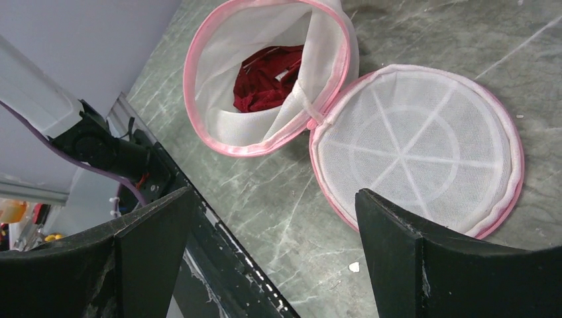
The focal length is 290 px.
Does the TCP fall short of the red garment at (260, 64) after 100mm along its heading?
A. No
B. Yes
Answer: B.
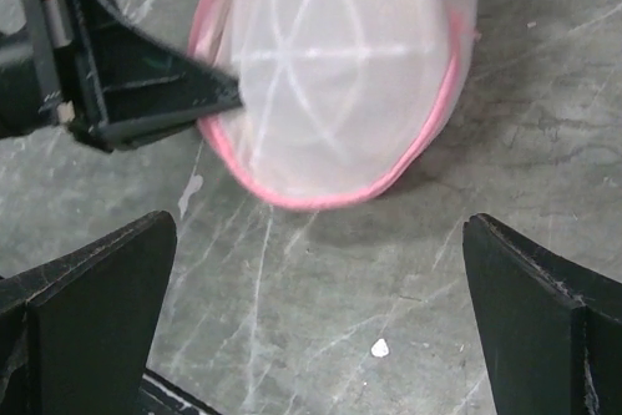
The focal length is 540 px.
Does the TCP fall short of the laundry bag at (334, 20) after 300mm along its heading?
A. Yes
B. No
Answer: B.
